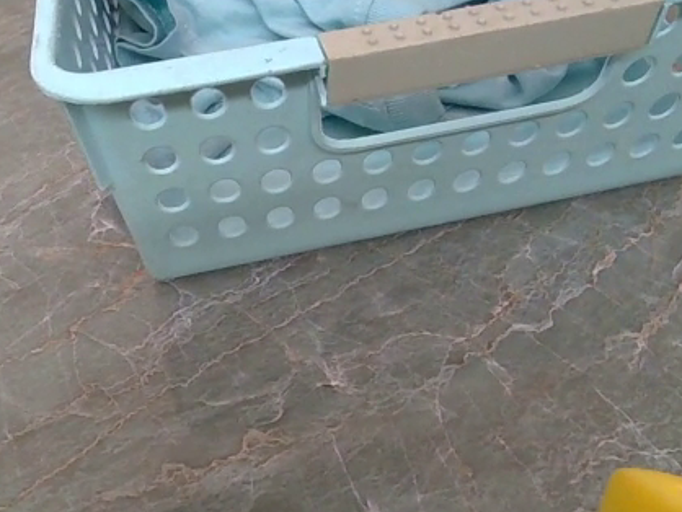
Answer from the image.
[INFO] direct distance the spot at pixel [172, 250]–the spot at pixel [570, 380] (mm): 120
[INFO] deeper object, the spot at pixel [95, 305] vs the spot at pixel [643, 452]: spot at pixel [95, 305]
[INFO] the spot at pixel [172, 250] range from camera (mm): 190
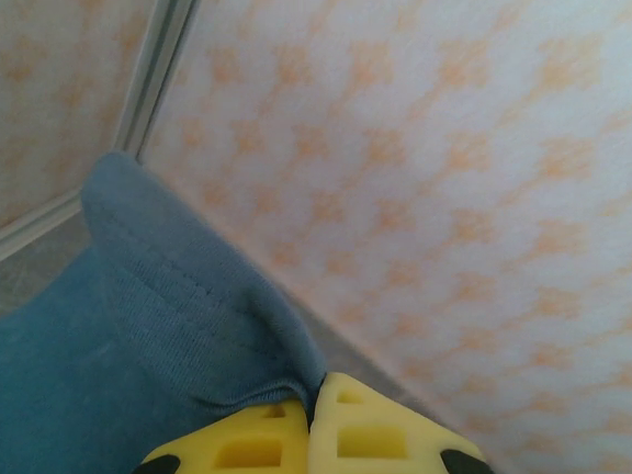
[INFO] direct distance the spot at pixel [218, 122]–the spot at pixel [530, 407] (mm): 612
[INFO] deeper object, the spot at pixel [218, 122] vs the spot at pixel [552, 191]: spot at pixel [218, 122]
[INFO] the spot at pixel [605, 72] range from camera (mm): 388
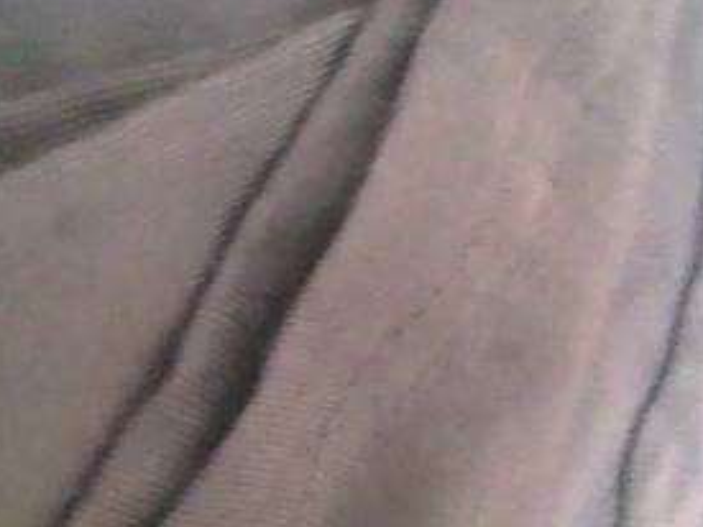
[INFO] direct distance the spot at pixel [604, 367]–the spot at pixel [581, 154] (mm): 24
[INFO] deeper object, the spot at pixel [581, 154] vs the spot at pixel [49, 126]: spot at pixel [581, 154]
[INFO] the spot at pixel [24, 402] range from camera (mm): 77
